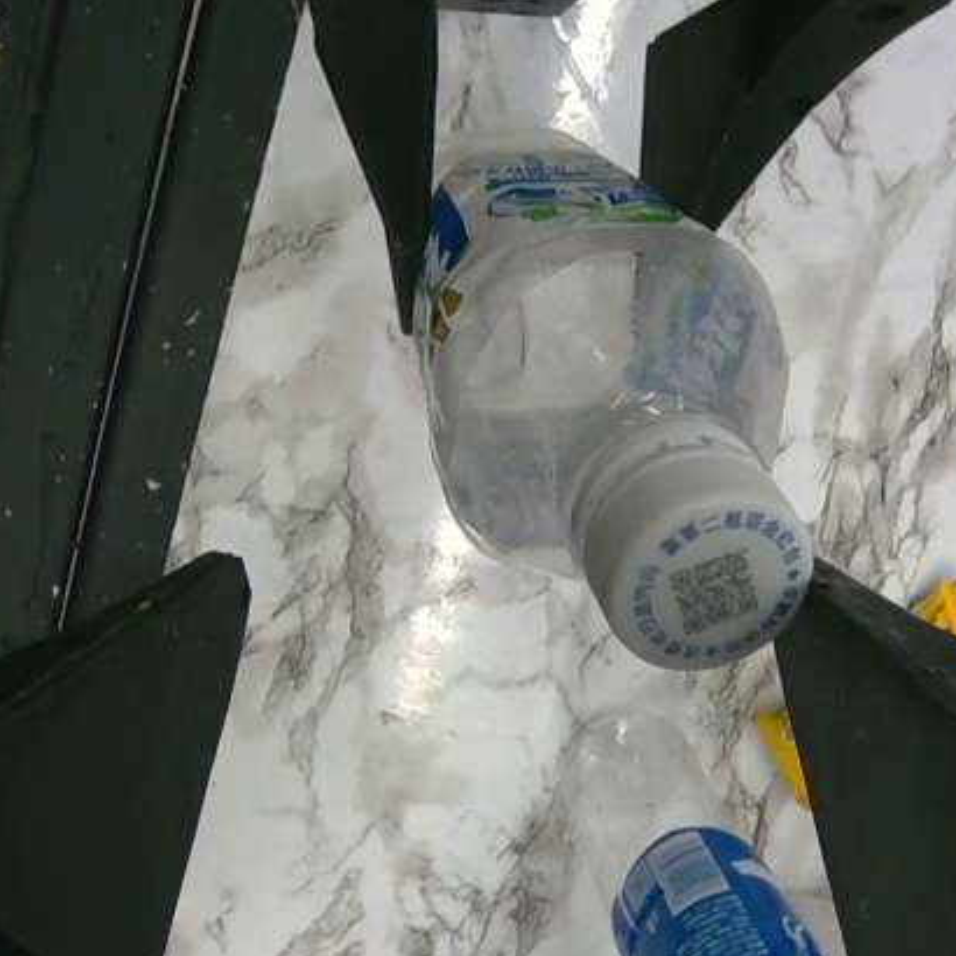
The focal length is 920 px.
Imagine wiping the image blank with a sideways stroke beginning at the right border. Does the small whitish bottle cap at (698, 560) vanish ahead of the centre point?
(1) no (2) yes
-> 2
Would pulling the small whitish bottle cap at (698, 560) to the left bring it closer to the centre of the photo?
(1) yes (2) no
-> 1
